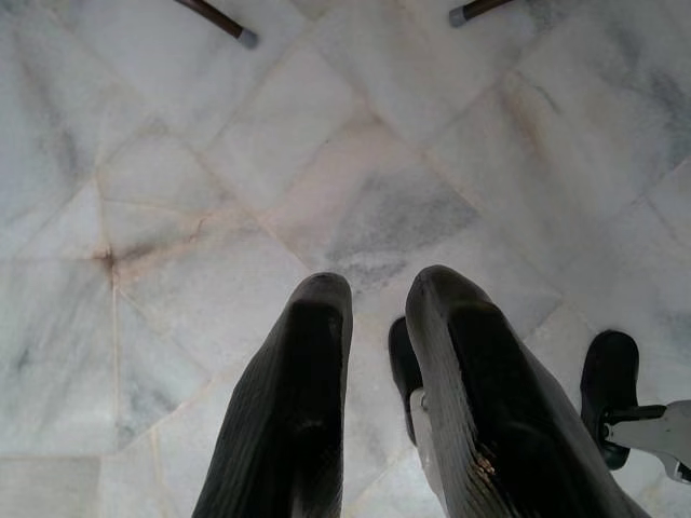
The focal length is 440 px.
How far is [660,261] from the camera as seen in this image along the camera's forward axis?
0.65m

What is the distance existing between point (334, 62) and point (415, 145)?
7.29 inches

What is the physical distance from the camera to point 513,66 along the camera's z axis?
668 mm

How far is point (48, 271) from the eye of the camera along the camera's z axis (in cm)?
71.2

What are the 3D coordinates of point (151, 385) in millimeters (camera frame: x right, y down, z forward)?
(-314, 206, 688)

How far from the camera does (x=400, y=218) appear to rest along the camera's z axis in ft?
2.21

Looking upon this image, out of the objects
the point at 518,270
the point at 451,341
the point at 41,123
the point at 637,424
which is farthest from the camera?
the point at 41,123

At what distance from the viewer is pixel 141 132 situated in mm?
710

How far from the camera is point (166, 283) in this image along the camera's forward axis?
2.289 feet

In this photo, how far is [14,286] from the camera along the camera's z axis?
0.71 m

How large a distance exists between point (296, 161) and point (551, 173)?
1.282ft

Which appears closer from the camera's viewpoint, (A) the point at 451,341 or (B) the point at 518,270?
(A) the point at 451,341

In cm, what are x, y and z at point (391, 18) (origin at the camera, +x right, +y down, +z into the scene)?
(6.7, -37.4, 68.2)

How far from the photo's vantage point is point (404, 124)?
0.67m

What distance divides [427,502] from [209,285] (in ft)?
1.53

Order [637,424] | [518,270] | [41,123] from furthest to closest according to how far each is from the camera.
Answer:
1. [41,123]
2. [518,270]
3. [637,424]

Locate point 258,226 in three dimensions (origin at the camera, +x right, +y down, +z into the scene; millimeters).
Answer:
(-143, -48, 690)

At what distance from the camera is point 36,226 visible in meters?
0.72

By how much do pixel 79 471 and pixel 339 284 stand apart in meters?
0.80

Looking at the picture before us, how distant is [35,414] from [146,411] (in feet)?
0.61

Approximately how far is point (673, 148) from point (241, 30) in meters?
0.69

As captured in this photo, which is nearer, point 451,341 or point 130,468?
point 451,341

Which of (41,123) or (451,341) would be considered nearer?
(451,341)
